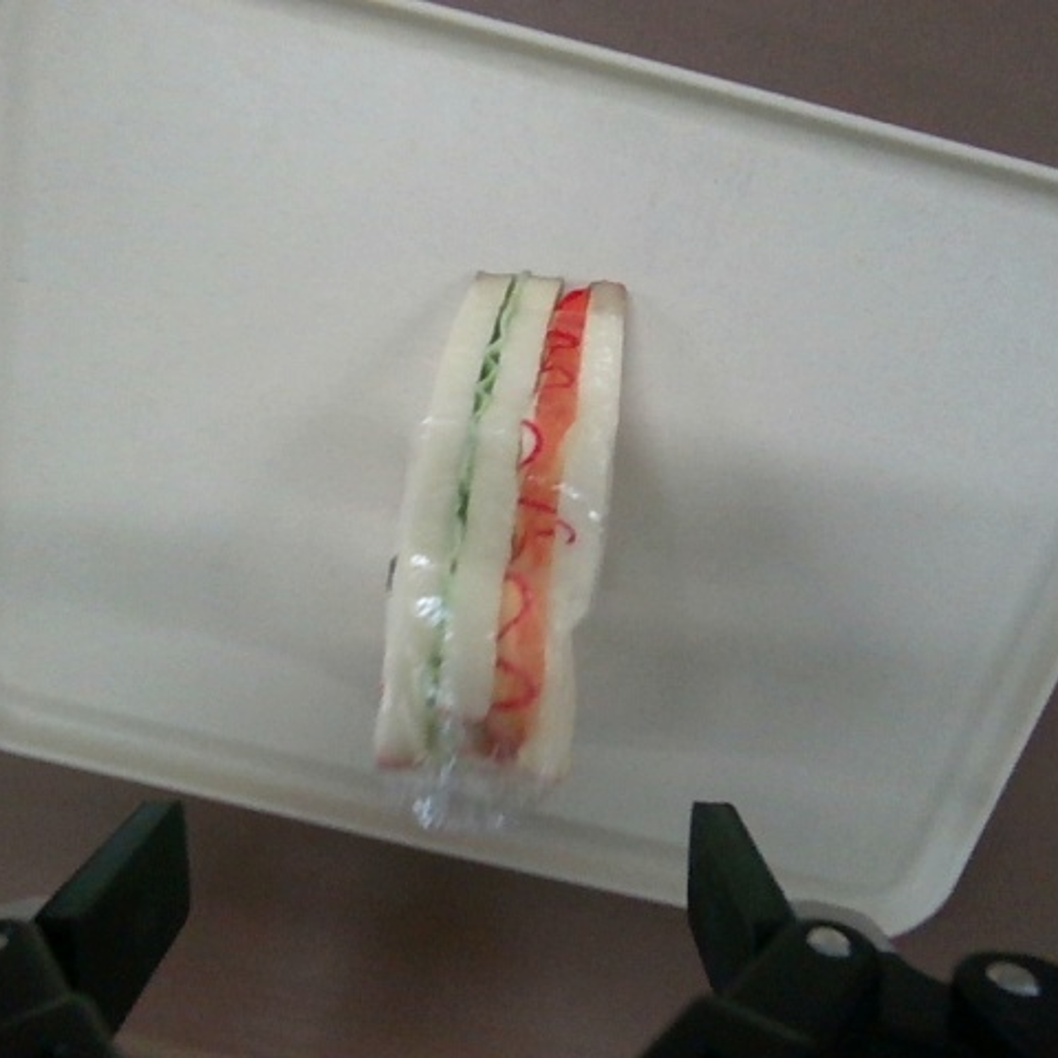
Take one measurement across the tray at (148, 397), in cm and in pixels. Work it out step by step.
True size ~ 26.8 cm
Opposite edges: (417, 844), (602, 52)
Size in the image = sqrt((602 - 417)**2 + (844 - 52)**2) = 813 px
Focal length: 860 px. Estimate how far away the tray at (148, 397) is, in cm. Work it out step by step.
Depth = focal length * true size / size in the image = 860 * 26.8 / 813 = 28.3 cm
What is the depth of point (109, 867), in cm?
12.4
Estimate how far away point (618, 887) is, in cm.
32.0
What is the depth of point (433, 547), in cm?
19.1
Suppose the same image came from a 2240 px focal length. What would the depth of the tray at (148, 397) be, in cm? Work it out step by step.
Depth = focal length * true size / size in the image = 2240 * 26.8 / 813 = 73.8 cm
